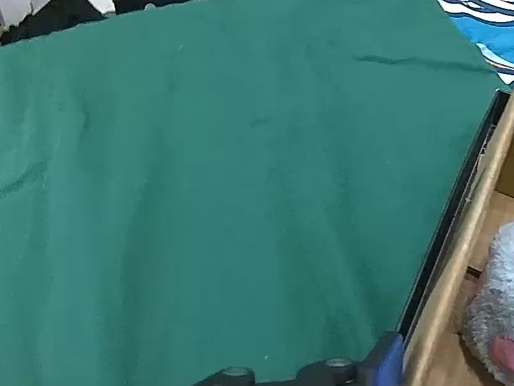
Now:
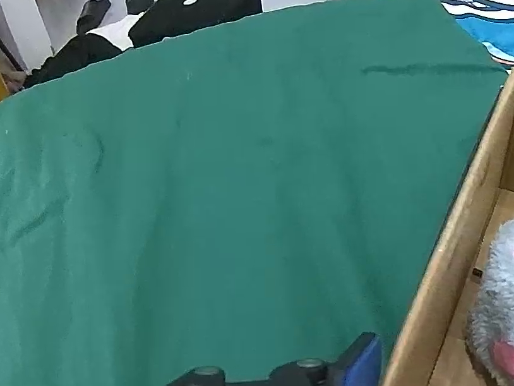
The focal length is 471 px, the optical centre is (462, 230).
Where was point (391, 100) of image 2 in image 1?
[386, 91]
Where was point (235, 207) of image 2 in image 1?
[226, 185]
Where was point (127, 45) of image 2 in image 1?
[108, 8]
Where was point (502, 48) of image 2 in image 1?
[496, 50]
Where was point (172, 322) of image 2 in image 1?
[158, 298]
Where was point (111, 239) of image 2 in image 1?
[95, 207]
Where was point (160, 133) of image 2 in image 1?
[149, 103]
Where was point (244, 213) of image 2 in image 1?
[235, 192]
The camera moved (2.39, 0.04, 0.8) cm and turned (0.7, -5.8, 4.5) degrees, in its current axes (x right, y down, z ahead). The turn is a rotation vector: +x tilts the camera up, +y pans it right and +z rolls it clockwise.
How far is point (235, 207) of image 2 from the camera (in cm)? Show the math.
In image 1: (226, 185)
Lens distortion: too large to triangulate
Depth ~ 29.2 cm
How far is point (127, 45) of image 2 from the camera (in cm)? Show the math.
In image 1: (108, 8)
Lens distortion: too large to triangulate
Depth ~ 93.9 cm
